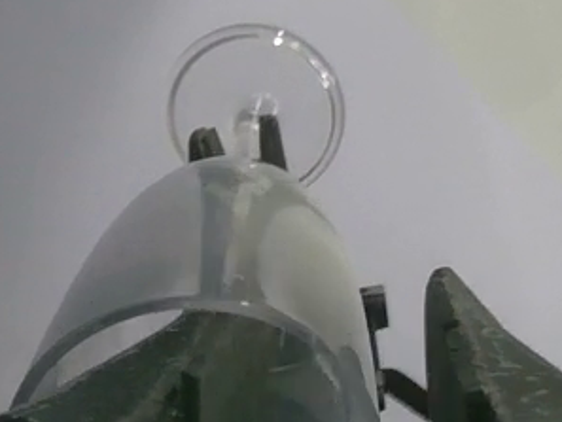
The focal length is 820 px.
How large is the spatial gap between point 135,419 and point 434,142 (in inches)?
28.55

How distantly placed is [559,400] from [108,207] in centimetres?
68.8

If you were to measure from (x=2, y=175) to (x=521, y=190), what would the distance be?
47.9 centimetres

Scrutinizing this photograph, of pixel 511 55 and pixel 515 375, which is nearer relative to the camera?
pixel 515 375

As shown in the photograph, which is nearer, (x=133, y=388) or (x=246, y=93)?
(x=133, y=388)

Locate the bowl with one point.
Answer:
(224, 246)

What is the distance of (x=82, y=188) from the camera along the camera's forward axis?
0.75 m

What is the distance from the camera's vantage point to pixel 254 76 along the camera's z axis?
783mm

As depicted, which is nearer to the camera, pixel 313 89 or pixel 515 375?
pixel 515 375

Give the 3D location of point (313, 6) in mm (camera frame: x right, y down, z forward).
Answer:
(34, -200, 798)

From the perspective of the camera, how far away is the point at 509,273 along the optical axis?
766 millimetres

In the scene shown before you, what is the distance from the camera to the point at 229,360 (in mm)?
117

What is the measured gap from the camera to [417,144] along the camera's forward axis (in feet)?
2.57

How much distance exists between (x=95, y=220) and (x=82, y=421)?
67.9 centimetres

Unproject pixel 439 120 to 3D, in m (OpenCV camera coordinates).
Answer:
(0.158, -0.089, 0.789)

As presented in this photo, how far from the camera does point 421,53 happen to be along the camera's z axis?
2.622 feet

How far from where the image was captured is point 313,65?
78.7cm

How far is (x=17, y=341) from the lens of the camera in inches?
28.62
